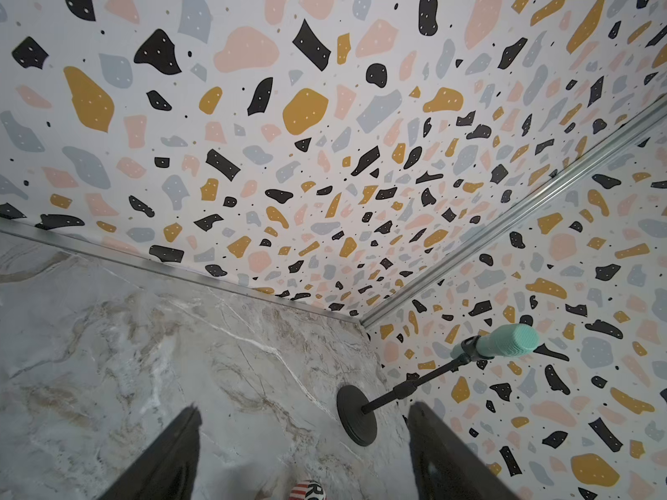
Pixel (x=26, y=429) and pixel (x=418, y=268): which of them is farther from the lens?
pixel (x=418, y=268)
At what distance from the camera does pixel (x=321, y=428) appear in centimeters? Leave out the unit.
50.4
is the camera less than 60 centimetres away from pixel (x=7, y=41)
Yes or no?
Yes
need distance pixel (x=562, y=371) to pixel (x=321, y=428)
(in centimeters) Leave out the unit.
54.0
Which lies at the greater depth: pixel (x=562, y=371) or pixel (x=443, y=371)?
pixel (x=562, y=371)
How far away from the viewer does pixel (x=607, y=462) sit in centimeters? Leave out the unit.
58.2
